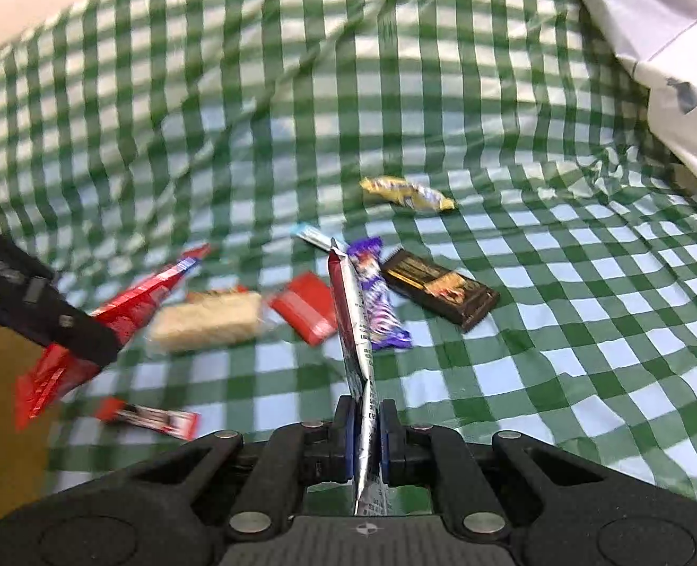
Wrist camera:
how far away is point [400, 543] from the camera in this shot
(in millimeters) Maybe 49 mm.
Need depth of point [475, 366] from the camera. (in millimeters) About 279 mm.
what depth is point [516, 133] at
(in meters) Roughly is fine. I'd say 0.52 m.
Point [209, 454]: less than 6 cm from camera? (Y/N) N
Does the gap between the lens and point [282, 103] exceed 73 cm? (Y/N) N
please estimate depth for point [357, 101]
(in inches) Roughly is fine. Point [357, 101] sits about 20 in away.
